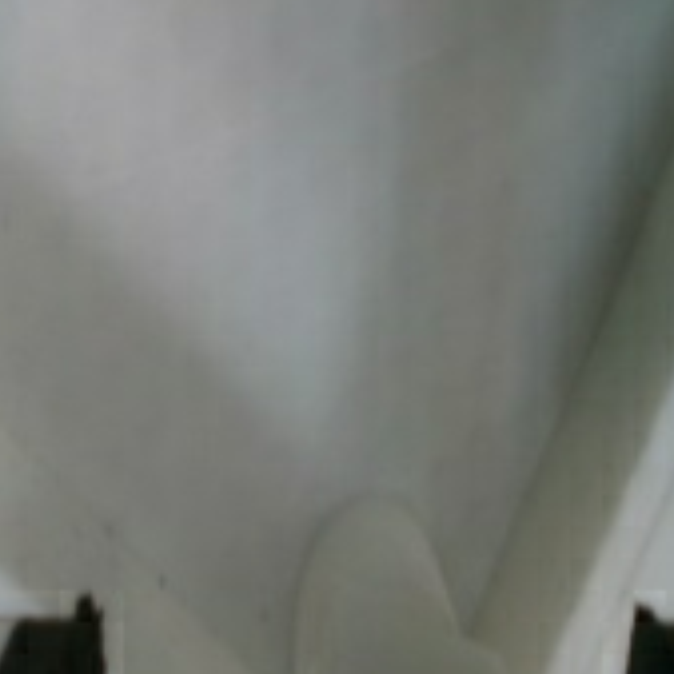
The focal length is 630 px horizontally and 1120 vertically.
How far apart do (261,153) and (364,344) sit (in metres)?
0.03

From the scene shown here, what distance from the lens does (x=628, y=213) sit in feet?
0.43

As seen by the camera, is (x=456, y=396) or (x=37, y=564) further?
(x=456, y=396)

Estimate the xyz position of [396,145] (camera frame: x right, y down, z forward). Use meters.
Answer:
(0.012, -0.021, 0.125)

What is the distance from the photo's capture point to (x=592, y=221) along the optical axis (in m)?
0.13

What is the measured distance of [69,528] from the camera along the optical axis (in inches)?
4.85

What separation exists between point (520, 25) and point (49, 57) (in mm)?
90

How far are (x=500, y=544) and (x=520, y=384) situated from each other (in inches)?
0.80

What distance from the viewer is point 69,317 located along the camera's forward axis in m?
0.12

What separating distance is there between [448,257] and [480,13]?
0.089 feet

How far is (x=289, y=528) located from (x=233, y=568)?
1.3 cm

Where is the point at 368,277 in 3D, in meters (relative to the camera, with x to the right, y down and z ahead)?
(0.006, -0.007, 0.128)

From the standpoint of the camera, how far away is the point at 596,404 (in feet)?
0.41

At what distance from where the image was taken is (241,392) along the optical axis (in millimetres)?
129

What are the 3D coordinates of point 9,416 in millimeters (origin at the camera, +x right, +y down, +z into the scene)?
(-66, 9, 125)

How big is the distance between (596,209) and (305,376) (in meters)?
0.06

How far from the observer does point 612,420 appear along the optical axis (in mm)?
119

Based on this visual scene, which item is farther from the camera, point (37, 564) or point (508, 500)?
point (508, 500)

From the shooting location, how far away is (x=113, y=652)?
0.11m

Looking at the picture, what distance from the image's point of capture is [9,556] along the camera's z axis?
10.9 cm
